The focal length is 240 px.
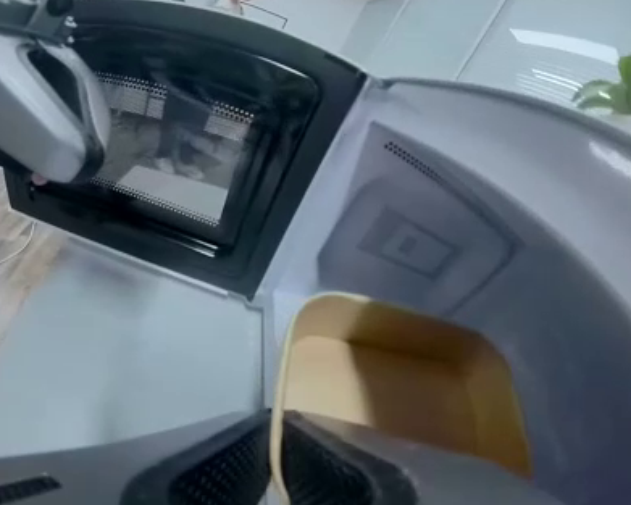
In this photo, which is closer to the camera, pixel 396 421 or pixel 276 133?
pixel 396 421

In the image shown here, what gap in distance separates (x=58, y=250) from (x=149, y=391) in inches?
8.08

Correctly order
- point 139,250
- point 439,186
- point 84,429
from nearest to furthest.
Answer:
point 84,429 → point 439,186 → point 139,250

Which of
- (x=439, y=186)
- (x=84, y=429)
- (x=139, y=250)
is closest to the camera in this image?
(x=84, y=429)

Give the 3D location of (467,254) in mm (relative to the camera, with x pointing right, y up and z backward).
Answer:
(189, 2, -285)

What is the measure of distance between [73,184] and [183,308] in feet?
0.612

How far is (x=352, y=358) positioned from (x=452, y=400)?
0.285 ft

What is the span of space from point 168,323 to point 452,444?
0.269 meters

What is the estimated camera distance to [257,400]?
19.1cm

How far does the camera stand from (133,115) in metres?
0.165

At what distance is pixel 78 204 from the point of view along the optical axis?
19.2cm

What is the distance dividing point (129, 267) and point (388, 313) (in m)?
0.272

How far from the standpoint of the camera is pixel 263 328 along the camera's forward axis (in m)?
0.238

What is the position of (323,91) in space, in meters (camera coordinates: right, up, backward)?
(0.008, 0.111, -0.157)

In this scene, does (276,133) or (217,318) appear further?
(217,318)

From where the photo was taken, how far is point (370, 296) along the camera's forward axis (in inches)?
11.86

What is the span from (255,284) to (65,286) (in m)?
0.208

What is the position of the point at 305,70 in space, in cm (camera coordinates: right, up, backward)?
(-0.3, 12.3, -14.8)

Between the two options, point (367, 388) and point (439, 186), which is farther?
point (439, 186)

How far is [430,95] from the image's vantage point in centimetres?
10.9

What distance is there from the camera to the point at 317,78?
0.497ft

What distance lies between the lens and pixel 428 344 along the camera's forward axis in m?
0.160

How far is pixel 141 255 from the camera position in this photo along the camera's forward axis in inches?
8.96
